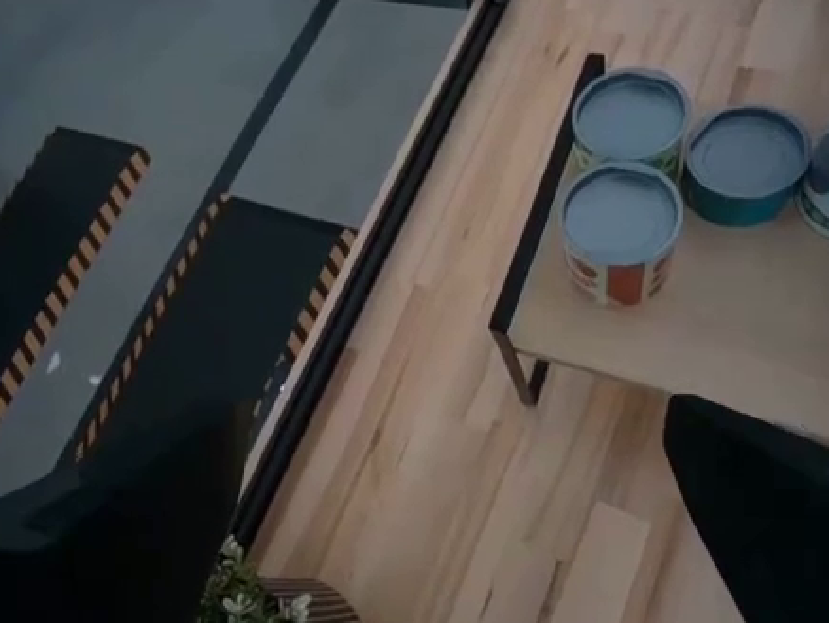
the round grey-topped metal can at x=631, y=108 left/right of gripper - Right
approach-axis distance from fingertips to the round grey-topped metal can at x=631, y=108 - 11.0 in
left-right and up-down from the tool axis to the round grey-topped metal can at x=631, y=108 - Right: 4.5 in; up: 2.0 in
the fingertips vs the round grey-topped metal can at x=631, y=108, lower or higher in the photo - Lower
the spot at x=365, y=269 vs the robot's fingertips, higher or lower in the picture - Higher
